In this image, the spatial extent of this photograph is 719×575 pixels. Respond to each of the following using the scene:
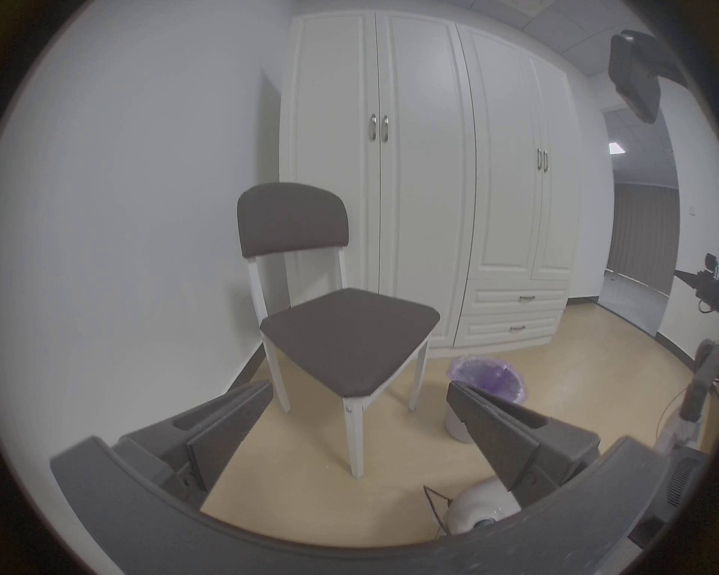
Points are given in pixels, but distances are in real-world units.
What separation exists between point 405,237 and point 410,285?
0.673 ft

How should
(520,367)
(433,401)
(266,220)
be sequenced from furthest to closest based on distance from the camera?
1. (520,367)
2. (433,401)
3. (266,220)

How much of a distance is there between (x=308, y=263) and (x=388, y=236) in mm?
342

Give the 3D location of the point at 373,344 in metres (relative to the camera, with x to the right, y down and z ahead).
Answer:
(0.031, 0.114, 0.387)

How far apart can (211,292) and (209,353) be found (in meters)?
0.22

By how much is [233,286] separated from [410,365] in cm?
91.1

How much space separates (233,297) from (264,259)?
294 mm

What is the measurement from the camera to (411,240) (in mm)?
754

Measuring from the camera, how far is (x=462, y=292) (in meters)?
0.83

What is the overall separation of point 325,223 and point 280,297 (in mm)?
690

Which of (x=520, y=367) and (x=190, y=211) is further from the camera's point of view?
(x=520, y=367)

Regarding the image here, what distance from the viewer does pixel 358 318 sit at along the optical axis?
49.3cm

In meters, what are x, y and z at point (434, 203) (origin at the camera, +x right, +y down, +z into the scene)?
(0.299, -0.336, 0.701)

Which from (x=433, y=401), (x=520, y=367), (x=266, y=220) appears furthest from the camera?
(x=520, y=367)

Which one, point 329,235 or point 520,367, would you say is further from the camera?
point 520,367

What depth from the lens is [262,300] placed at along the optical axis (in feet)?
1.64

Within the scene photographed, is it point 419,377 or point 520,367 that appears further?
point 520,367

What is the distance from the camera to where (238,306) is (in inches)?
30.14

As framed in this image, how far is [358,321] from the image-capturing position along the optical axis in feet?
1.56

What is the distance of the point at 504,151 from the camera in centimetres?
60.5

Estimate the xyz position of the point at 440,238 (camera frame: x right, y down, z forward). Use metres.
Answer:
(0.336, -0.204, 0.748)

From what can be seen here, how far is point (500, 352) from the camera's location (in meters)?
0.95

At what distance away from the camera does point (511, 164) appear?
24.45 inches
